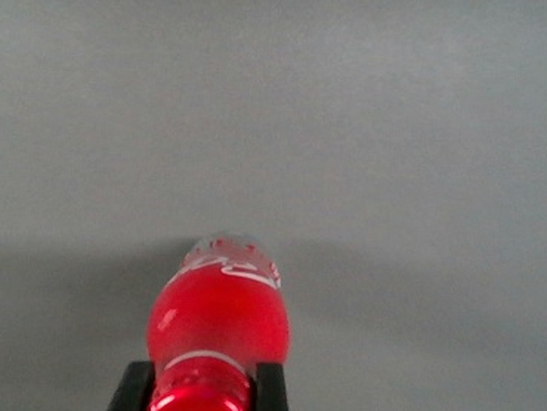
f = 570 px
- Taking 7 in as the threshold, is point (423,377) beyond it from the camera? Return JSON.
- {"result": true}
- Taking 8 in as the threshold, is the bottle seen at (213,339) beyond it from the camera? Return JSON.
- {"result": false}
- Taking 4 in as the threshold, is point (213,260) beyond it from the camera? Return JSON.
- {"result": true}
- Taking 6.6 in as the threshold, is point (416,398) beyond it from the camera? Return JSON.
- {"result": true}
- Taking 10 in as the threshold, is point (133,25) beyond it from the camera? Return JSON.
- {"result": true}
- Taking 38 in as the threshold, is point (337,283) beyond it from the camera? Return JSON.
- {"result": false}
